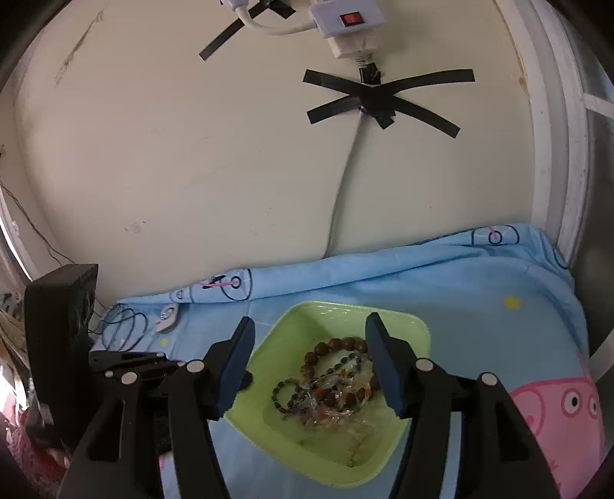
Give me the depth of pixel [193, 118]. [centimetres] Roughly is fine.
Somewhere near 27 centimetres.

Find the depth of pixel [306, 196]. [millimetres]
Its depth is about 323 millimetres.

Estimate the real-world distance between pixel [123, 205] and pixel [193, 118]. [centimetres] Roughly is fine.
The distance is about 26 centimetres.

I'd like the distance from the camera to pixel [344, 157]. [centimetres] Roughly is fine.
About 28 centimetres from the camera.

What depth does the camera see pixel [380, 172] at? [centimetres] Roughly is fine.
Close to 29 centimetres.

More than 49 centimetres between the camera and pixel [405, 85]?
no

